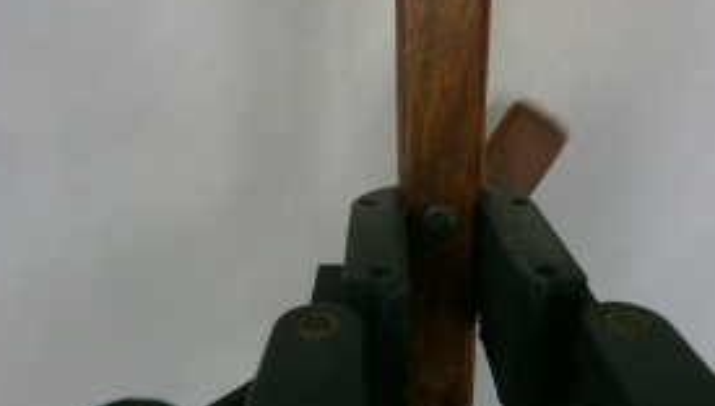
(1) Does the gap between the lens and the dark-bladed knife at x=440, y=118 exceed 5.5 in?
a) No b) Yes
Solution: a
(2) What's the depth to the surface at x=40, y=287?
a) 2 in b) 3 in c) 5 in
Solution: c
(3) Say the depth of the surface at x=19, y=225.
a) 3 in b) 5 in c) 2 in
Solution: b
